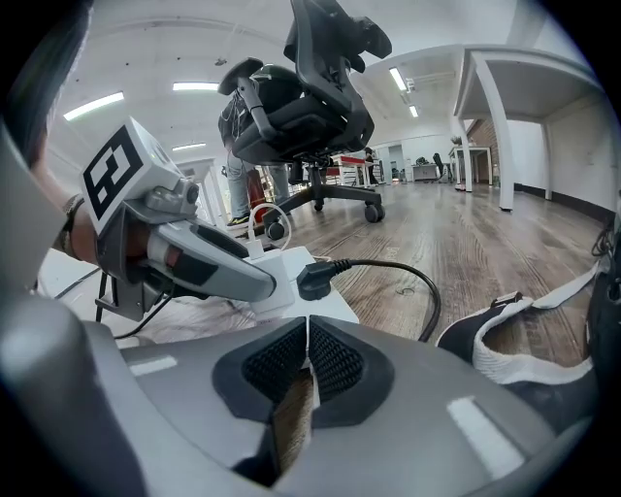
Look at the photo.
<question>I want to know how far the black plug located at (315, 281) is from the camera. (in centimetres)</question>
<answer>Estimated at 14.1 centimetres.</answer>
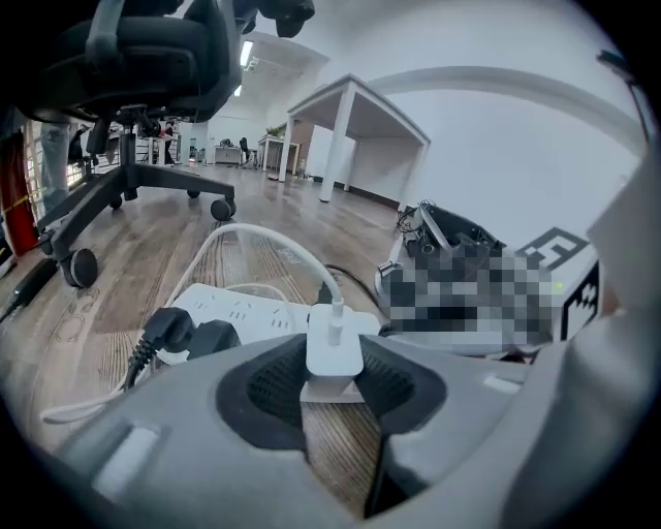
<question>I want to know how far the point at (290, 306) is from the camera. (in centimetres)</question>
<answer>Estimated at 16.6 centimetres.</answer>
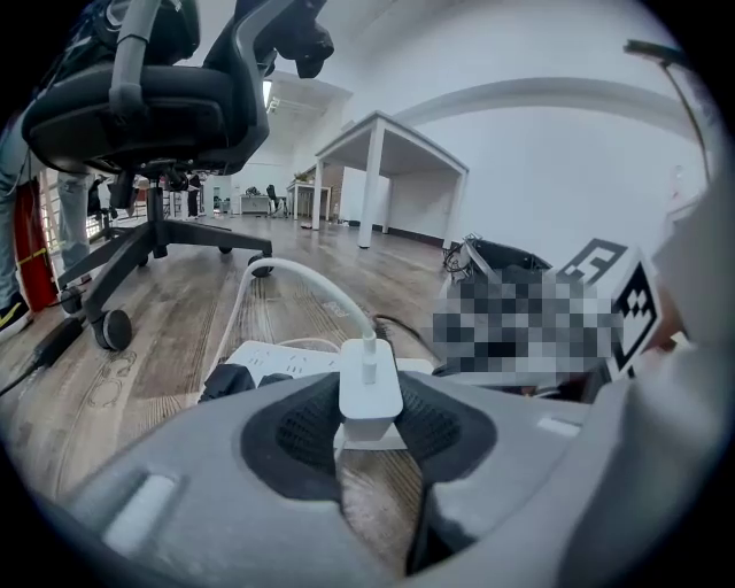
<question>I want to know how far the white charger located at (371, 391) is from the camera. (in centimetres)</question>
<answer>Estimated at 8.2 centimetres.</answer>
